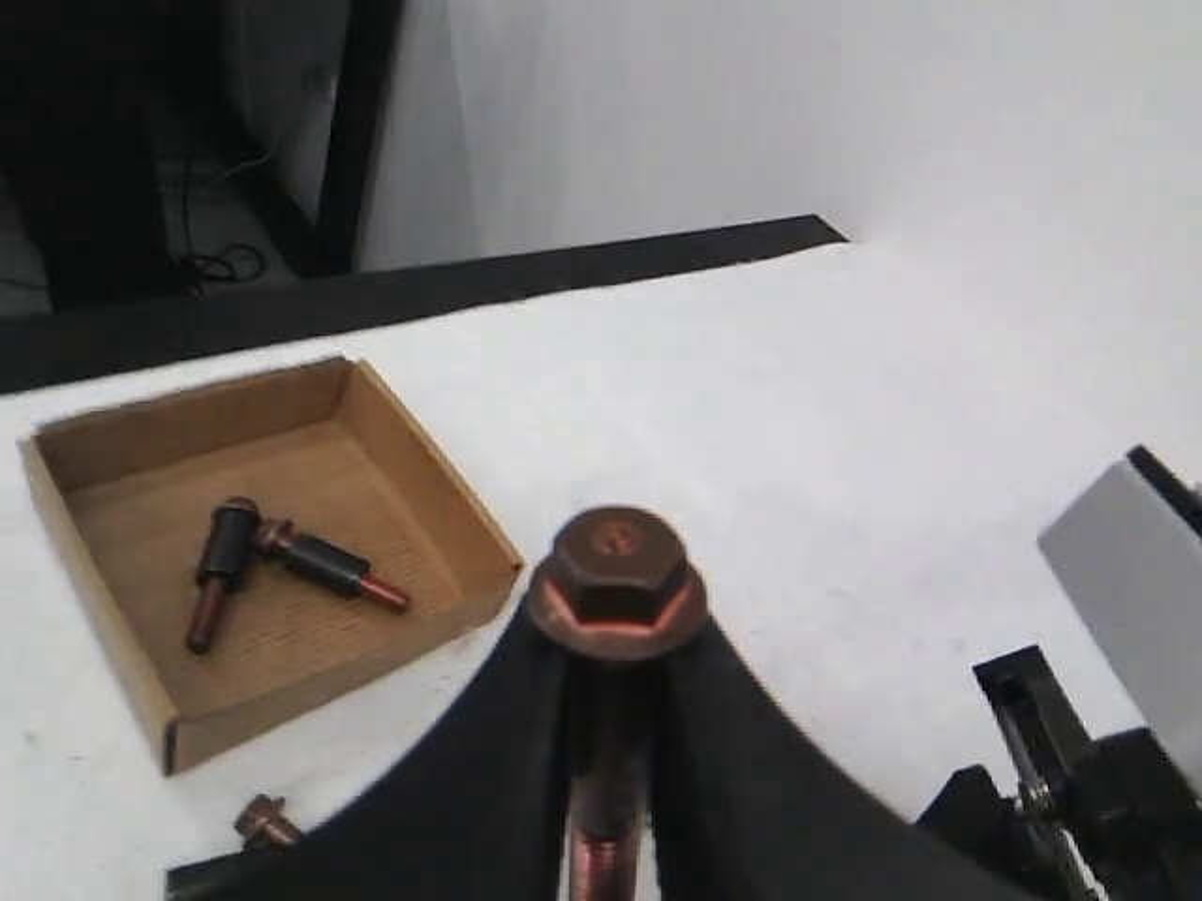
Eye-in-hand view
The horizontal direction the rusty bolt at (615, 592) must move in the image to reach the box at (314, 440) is left.
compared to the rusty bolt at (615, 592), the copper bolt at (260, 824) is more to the left in this shot.
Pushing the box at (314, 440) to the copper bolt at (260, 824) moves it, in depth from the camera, closer
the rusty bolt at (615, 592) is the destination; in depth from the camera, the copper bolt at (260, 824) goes closer
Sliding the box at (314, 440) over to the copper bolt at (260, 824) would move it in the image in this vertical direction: down.
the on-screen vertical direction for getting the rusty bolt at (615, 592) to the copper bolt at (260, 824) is down
